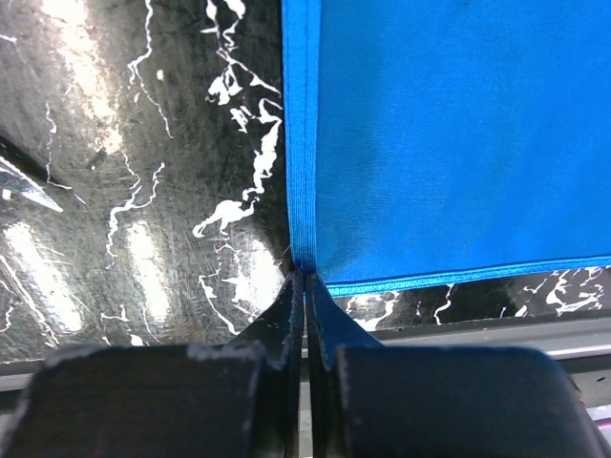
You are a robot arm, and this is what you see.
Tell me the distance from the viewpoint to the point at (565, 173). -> That's 13.2 cm.
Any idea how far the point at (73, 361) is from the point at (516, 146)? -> Roughly 13.1 cm.
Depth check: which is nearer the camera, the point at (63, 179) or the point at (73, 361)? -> Should be the point at (73, 361).
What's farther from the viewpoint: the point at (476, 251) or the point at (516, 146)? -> The point at (476, 251), it's more distant.
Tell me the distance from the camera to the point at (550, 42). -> 10.1 cm from the camera.
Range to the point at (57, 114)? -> Close to 9.4 cm.
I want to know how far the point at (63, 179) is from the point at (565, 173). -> It's about 16.4 cm.
